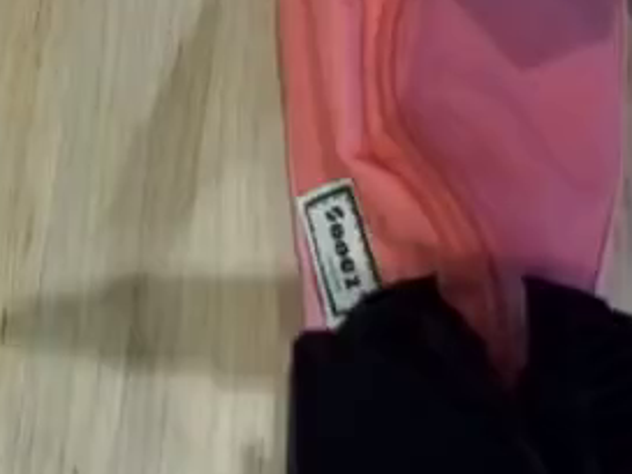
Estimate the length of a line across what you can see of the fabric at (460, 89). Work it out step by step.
Real span ≈ 8.5 cm
Edge pixels: (285, 89), (623, 89)
Span in the image = 623 - 285 = 338 px
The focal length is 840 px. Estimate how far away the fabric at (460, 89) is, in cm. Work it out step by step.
Depth = focal length · real span / span in the image = 840 · 8.5 / 338 = 21.1 cm
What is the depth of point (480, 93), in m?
0.203
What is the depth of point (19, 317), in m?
0.266
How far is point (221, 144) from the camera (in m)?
0.272
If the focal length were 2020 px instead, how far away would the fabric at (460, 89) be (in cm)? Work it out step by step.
Depth = focal length · real span / span in the image = 2020 · 8.5 / 338 = 50.8 cm
